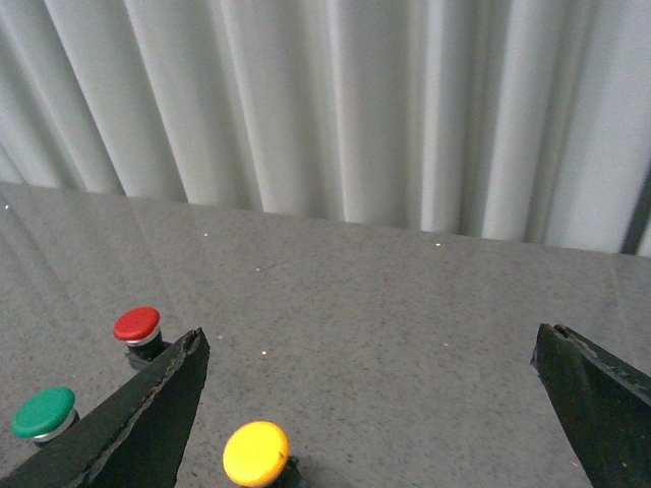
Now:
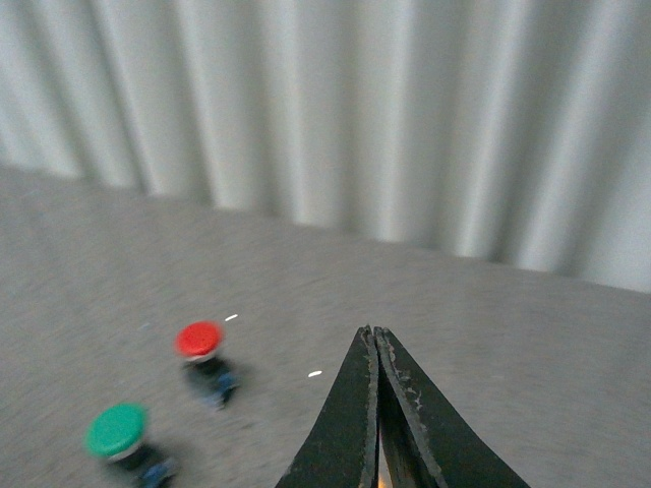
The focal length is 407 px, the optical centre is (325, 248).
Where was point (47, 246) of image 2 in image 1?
[22, 252]
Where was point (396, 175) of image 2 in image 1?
[351, 154]
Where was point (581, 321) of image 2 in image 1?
[538, 285]
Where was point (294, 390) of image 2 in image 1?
[241, 370]
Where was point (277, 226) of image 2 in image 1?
[244, 216]
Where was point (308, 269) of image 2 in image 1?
[270, 255]
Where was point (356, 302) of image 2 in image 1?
[313, 282]
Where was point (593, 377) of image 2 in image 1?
hidden
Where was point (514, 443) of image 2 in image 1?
[454, 407]
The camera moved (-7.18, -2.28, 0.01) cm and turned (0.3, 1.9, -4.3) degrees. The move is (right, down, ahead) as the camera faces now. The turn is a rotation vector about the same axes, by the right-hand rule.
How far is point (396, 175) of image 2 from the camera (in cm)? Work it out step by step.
Match in image 1: (351, 154)
Lens distortion: small
Without the rotation = (351, 154) rotated by (-0.3, -1.9, 4.3) degrees = (344, 158)
Disparity in x = 344 - 396 = -52 px
Pixels from centre = 344 - 325 = 19 px
Depth = (focal length * move right - pixels from centre * move ahead) / disparity = (407 * (-7.18) - 19 * 0.01) / (-52) = (-2922.26 - 0.19) / (-52) = -2922.45 / (-52) = 56.2 cm
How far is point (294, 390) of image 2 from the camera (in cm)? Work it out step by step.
Match in image 1: (241, 370)
Lens distortion: small
Without the rotation = (241, 370) rotated by (-0.3, -1.9, 4.3) degrees = (218, 366)
Disparity in x = 218 - 294 = -76 px
Pixels from centre = 218 - 325 = -107 px
Depth = (focal length * move right - pixels from centre * move ahead) / disparity = (407 * (-7.18) - (-107) * 0.01) / (-76) = (-2922.26 - (-1.07)) / (-76) = -2921.19 / (-76) = 38.4 cm
